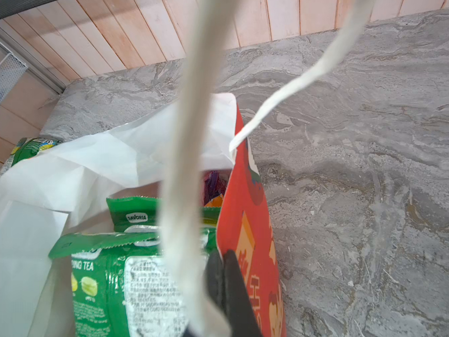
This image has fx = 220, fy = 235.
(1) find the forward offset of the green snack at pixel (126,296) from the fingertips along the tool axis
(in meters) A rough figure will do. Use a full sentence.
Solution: In the gripper's forward direction, the gap from the tips to the green snack at pixel (126,296) measures 0.02 meters.
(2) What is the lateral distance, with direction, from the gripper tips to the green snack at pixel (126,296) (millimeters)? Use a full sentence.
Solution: For the fingers to line up with the green snack at pixel (126,296), the hand should shift 58 millimeters left.
